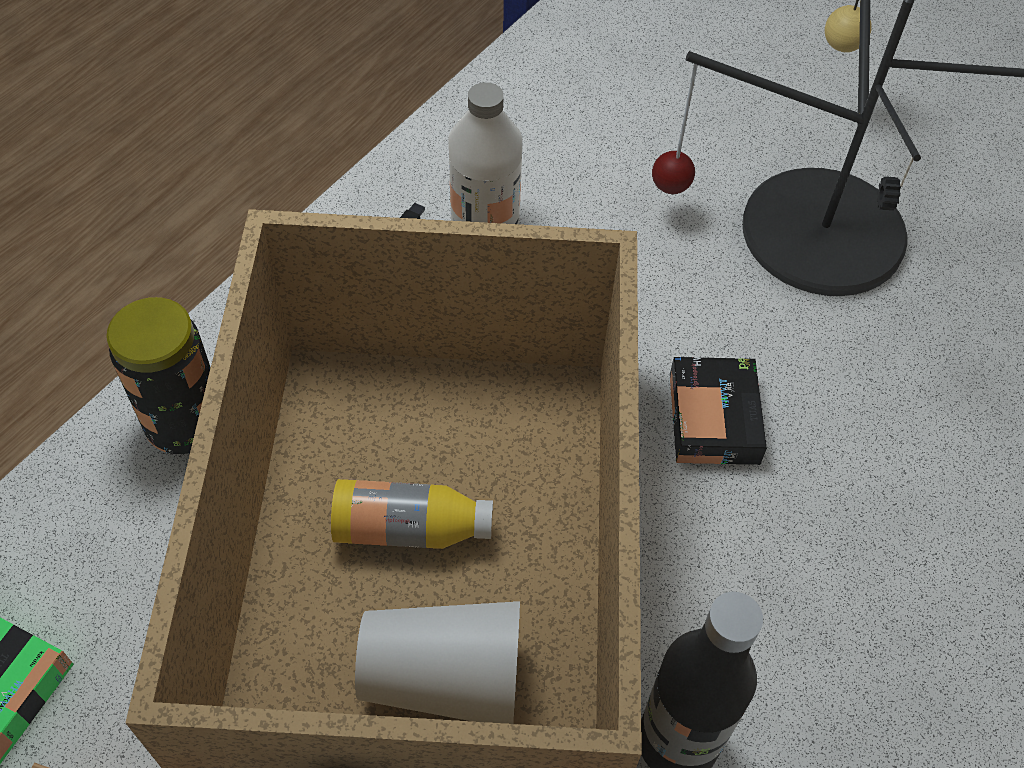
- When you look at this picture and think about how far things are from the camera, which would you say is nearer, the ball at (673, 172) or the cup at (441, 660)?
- the cup
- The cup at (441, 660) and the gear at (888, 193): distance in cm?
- 47.1 centimeters
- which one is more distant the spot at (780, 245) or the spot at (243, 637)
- the spot at (780, 245)
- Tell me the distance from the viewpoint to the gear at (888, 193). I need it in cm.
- 86.6 centimeters
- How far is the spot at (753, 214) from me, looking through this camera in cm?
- 111.7 centimeters
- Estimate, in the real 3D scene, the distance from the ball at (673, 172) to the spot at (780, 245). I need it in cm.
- 12.9 centimeters
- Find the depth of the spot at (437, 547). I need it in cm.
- 90.4 centimeters
